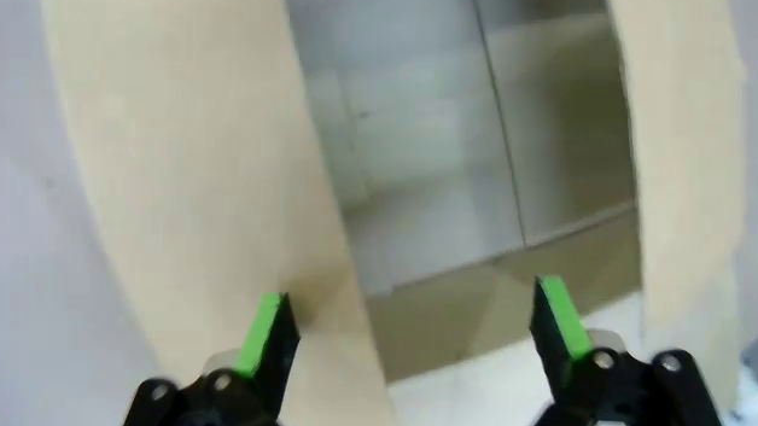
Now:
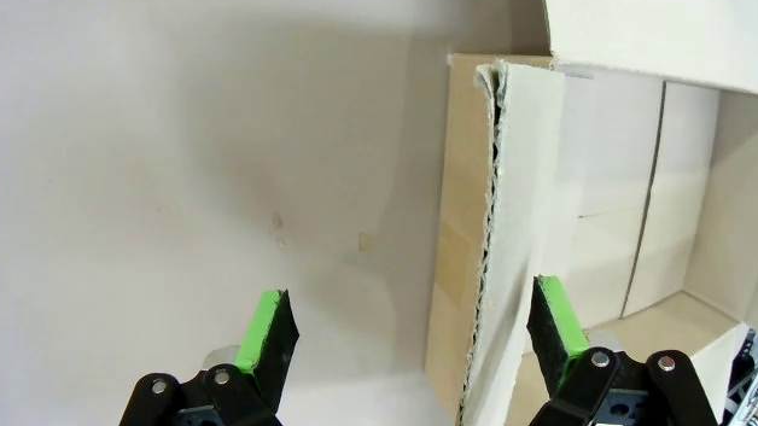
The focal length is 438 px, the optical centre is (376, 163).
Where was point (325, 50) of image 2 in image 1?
[40, 41]
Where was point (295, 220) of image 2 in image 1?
[59, 178]
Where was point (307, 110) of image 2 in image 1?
[41, 90]
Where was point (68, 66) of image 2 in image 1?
out of view
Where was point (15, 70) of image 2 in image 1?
out of view
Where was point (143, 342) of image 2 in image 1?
[17, 296]
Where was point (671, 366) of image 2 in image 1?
on the gripper
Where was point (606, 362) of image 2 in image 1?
on the gripper
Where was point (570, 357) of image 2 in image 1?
on the gripper
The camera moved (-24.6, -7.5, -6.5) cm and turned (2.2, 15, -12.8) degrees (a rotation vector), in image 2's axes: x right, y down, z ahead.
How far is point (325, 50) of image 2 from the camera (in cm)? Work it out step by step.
Same point in image 1: (40, 41)
Lens distortion: too large to triangulate
Estimated depth ≈ 24.5 cm
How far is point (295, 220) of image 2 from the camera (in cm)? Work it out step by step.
Same point in image 1: (59, 178)
Lens distortion: too large to triangulate
Estimated depth ≈ 26.3 cm
